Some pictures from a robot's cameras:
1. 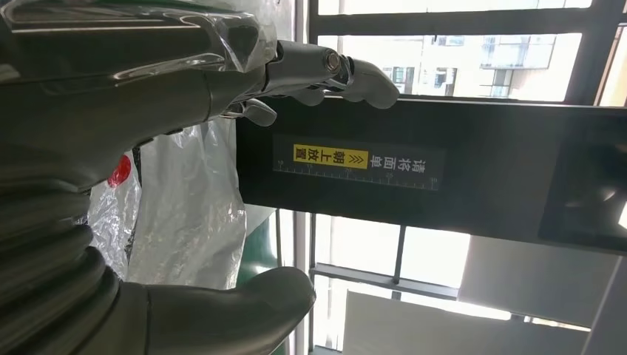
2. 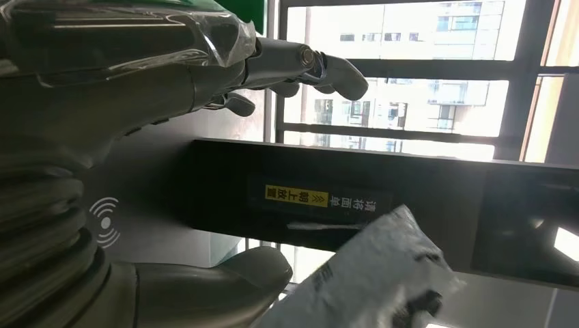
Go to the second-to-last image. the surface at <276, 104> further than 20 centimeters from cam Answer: Yes.
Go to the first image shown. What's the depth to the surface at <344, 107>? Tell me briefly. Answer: In camera coordinates, the surface at <344, 107> has a depth of 39.0 centimeters.
